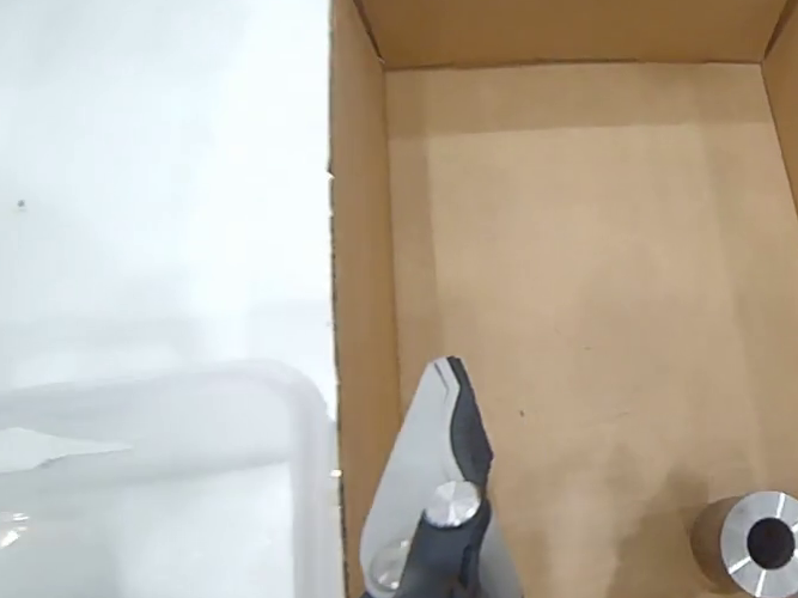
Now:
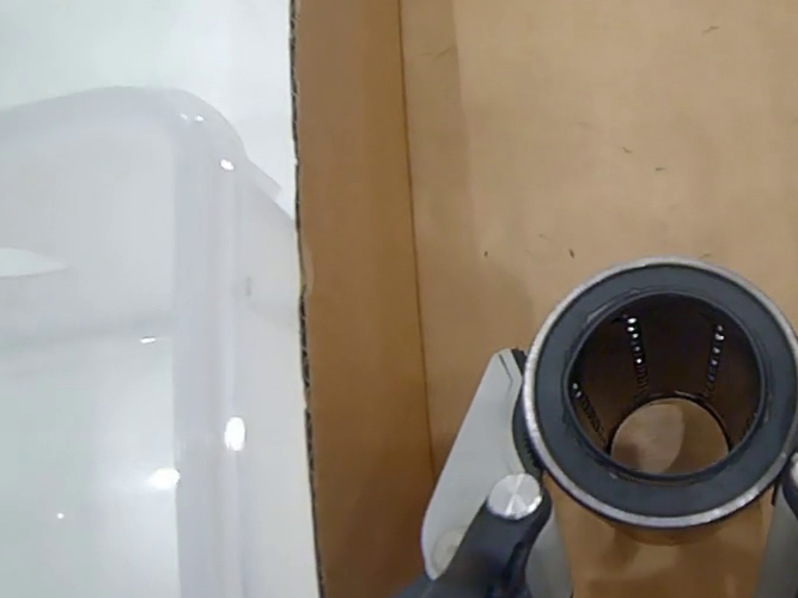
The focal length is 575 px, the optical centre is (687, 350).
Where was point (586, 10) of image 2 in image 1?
[534, 226]
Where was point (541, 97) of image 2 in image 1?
[499, 293]
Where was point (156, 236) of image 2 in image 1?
[221, 429]
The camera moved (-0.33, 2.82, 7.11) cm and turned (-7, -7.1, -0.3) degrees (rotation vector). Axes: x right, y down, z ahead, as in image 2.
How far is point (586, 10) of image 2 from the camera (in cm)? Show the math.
Match in image 1: (534, 226)
Lens distortion: small
Corrected for the turn = (534, 226) rotated by (7, 7.1, 0.3) degrees = (605, 154)
Disparity in y = 154 − 10 = 144 px
Pixels from centre = 154 − 350 = -196 px
Depth = (focal length × move down − pixels from centre × move ahead) / disparity = (575 × 2.82 − (-196) × 7.11) / 144 = (1621.5 − (-1393.56)) / 144 = 3015.06 / 144 = 20.9 cm
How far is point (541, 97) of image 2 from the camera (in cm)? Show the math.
Match in image 1: (499, 293)
Lens distortion: small
Corrected for the turn = (499, 293) rotated by (7, 7.1, 0.3) degrees = (573, 223)
Disparity in y = 223 − 97 = 126 px
Pixels from centre = 223 − 350 = -127 px
Depth = (focal length × move down − pixels from centre × move ahead) / disparity = (575 × 2.82 − (-127) × 7.11) / 126 = (1621.5 − (-902.97)) / 126 = 2524.47 / 126 = 20.0 cm
